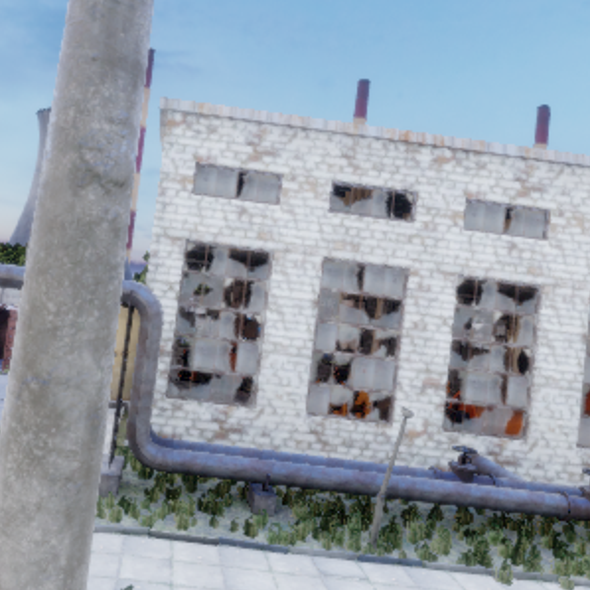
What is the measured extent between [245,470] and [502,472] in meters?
8.15

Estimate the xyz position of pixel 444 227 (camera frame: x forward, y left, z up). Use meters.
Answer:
(21.75, -4.76, 2.28)

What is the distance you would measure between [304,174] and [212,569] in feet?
41.1

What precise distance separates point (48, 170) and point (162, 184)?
1833cm

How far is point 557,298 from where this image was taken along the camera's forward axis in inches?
887

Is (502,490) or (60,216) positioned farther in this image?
(502,490)

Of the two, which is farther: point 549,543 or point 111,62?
point 549,543

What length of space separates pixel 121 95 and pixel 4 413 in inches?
47.5

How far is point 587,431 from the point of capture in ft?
85.5

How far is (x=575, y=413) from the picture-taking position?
74.5 ft

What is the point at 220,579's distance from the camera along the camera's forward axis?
40.2 feet

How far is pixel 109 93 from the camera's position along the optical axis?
2129mm

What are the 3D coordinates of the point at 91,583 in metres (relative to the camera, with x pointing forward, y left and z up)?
(11.08, 3.64, -5.08)

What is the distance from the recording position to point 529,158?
22118mm

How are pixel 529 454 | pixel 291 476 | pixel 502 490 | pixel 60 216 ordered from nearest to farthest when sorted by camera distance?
pixel 60 216, pixel 291 476, pixel 502 490, pixel 529 454

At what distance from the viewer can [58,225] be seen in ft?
6.86

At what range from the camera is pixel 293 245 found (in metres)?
20.7

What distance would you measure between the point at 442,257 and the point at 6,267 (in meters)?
13.8

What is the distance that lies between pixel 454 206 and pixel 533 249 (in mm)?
2988

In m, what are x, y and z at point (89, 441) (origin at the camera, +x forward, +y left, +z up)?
(2.18, 0.73, -0.51)

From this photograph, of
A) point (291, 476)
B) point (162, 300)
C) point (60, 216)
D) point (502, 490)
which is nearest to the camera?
point (60, 216)

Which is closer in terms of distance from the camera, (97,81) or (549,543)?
(97,81)

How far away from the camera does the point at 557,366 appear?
2256 cm
